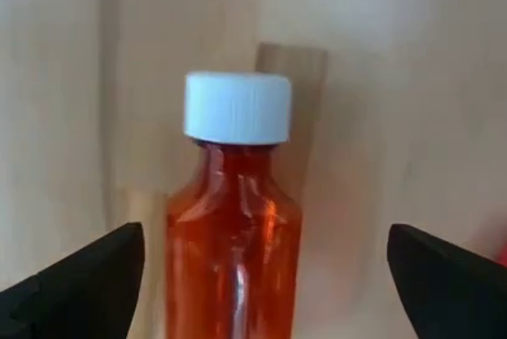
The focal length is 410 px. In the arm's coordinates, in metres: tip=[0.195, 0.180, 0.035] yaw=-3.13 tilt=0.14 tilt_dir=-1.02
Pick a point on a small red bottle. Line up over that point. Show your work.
Small red bottle: pixel (234, 259)
Spot straight below the gripper: (269, 238)
Offset right in the image ≈ -0.010 m
Offset up in the image ≈ -0.006 m
Image right, in the arm's axes = (cos(yaw), sin(yaw)) = (cos(-3.13), sin(-3.13)) = (-1.000, -0.012)
Image up, in the arm's axes = (-sin(yaw), cos(yaw)) = (0.012, -1.000)
Move = offset right * image right + offset up * image up = -0.010 * (-1.000, -0.012) + (-0.006) * (0.012, -1.000) = (0.010, 0.006) m
Target = tip + move = (0.195, 0.180) + (0.010, 0.006) = (0.205, 0.186) m
Distance to move = sqrt(0.010^2 + 0.006^2) = 0.012 m
Lined up already (within 0.02 m)? 0.012 < 0.02, so yes
